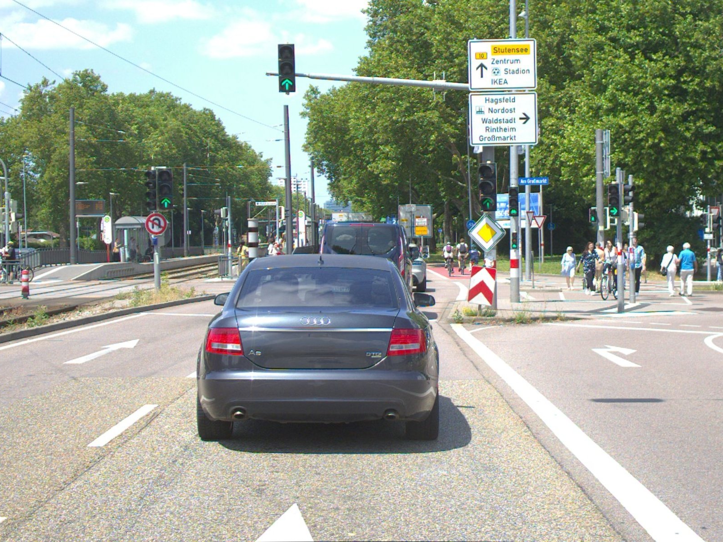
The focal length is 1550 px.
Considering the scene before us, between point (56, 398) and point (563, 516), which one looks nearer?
point (563, 516)

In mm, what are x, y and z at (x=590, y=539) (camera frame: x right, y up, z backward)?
(1187, -1383, -8004)

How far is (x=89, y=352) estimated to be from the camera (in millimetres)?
20959

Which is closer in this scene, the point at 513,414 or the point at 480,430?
the point at 480,430

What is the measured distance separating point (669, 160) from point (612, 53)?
19.9ft

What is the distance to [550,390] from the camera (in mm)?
16085

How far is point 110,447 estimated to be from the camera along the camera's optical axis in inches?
453

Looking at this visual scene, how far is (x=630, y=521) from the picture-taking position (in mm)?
8614

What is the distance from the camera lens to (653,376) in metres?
18.0

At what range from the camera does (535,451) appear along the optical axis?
1135cm

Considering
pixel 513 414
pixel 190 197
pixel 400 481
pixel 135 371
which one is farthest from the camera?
pixel 190 197

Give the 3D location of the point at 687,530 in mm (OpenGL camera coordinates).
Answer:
(1744, -1377, -8248)

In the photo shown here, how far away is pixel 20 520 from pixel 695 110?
6788 centimetres

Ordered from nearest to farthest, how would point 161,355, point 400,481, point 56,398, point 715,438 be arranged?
point 400,481 → point 715,438 → point 56,398 → point 161,355

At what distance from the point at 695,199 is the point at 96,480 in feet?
233

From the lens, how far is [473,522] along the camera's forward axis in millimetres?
8438

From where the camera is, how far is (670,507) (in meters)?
8.94

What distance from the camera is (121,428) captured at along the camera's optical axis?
41.2 feet

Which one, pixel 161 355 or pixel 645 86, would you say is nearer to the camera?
pixel 161 355

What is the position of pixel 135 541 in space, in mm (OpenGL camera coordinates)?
(-1157, -1379, -7961)

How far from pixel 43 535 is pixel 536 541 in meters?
2.56

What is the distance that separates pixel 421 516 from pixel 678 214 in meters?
70.6

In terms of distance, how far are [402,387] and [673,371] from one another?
867 cm
